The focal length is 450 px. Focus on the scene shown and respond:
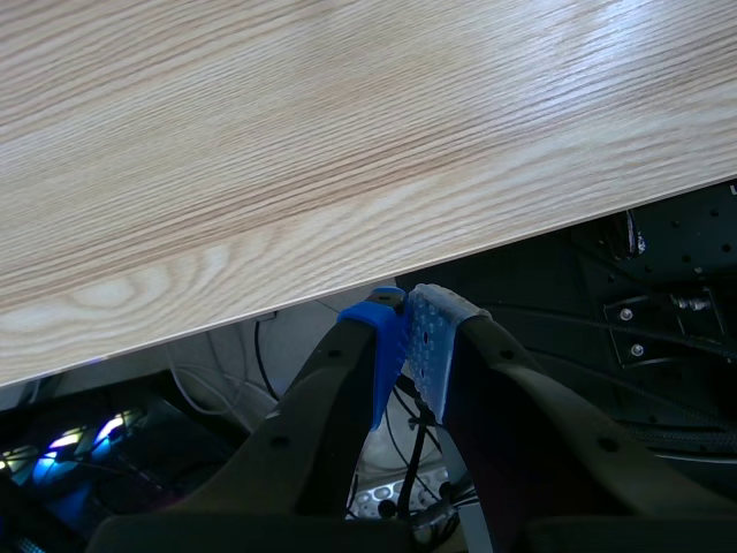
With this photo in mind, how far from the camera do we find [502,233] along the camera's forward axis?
0.183 meters

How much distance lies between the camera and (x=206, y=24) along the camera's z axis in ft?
0.692

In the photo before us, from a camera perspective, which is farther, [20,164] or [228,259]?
[20,164]

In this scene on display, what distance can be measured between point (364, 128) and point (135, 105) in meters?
0.115

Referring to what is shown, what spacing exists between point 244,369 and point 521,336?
0.733 meters

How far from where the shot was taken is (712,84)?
0.169m

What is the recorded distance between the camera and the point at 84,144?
0.222 meters

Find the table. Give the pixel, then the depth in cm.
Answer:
(289, 138), 20.2 cm

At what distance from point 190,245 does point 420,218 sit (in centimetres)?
10.7

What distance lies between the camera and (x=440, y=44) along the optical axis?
190mm

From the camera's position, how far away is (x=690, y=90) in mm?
171

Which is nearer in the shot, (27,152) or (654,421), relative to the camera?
(27,152)

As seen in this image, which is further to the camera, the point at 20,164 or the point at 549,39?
the point at 20,164

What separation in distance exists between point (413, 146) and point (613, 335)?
274mm

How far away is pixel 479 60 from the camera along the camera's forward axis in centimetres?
18.6

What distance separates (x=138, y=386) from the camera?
36.63 inches

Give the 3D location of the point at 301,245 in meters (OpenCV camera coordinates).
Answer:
(-0.031, -0.017, 0.199)

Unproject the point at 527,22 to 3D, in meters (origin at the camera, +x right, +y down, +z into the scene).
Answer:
(0.064, -0.107, 0.183)
